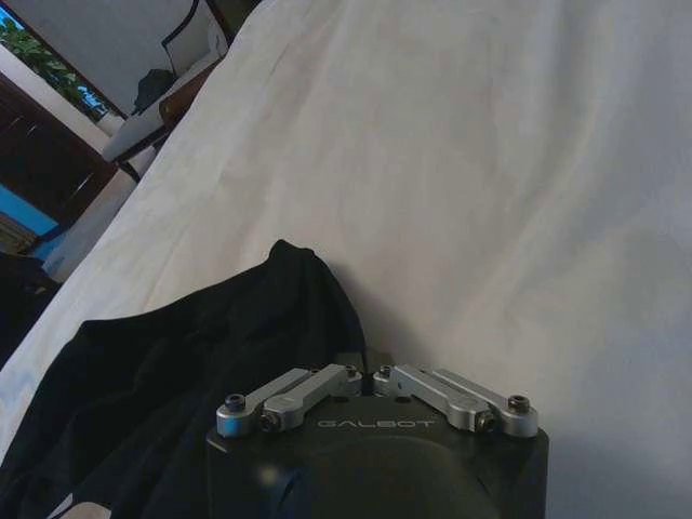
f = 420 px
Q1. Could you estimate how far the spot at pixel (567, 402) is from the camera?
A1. 15.9 cm

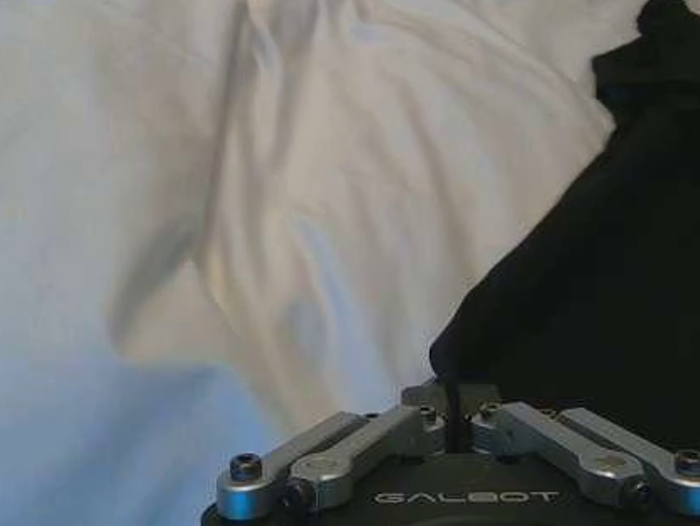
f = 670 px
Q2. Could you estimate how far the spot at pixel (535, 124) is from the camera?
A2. 43.4 cm

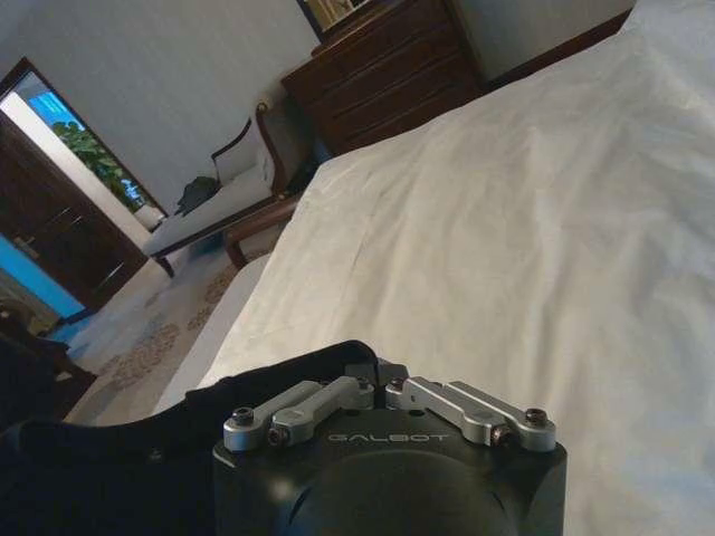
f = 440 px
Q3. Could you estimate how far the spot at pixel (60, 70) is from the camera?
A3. 369.8 cm

